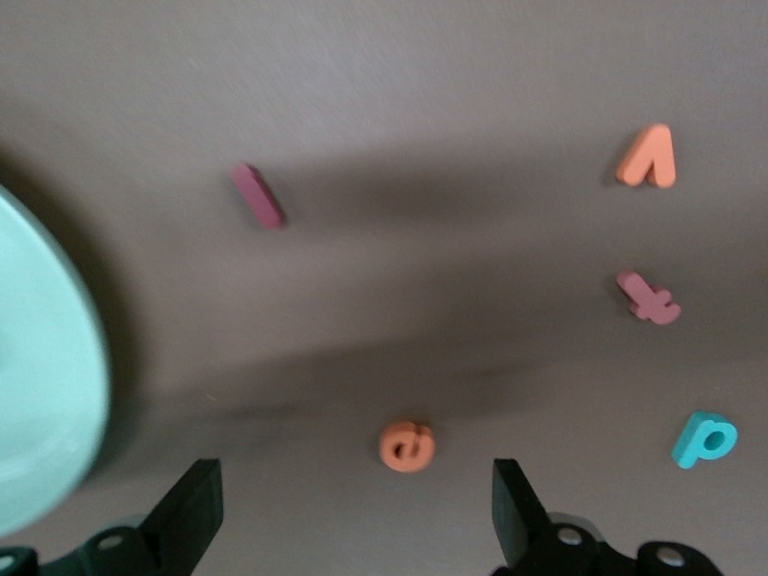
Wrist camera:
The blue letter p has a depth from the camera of 0.237 meters.
